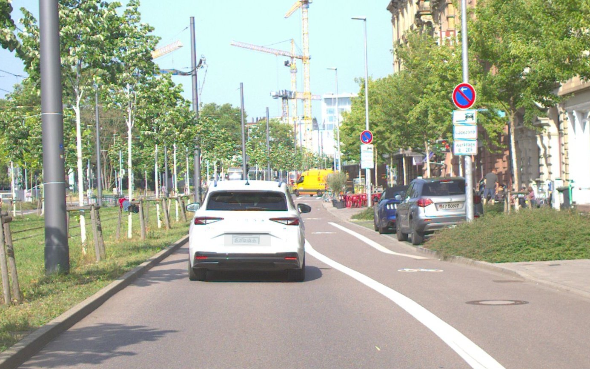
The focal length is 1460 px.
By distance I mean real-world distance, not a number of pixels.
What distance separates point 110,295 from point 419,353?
251 inches

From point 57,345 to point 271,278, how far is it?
9946 millimetres

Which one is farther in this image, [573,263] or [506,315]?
[573,263]

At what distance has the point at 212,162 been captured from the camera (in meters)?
72.6

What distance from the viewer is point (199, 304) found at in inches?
713

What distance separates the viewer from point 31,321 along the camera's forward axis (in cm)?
1525

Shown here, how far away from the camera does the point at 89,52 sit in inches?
1063

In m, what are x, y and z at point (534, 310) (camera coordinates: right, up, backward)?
(2.82, -1.48, -17.21)

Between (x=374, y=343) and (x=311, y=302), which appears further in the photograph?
(x=311, y=302)

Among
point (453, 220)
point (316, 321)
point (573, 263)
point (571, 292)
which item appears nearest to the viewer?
point (316, 321)

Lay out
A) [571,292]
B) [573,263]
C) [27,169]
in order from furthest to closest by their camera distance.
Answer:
1. [27,169]
2. [573,263]
3. [571,292]

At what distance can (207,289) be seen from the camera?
20.6 metres

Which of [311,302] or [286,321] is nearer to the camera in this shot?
[286,321]

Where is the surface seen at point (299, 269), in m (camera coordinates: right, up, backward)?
(0.06, -1.26, -21.82)

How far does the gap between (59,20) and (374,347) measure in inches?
434

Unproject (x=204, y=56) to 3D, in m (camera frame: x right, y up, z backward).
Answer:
(-4.49, 6.33, -72.60)

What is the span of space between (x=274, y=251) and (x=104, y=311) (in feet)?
15.5

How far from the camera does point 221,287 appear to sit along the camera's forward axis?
840 inches

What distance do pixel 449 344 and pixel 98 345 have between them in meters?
3.28

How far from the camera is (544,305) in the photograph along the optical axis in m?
17.8

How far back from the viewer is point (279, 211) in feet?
71.2

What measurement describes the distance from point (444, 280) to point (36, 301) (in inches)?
296

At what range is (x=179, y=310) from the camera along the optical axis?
689 inches
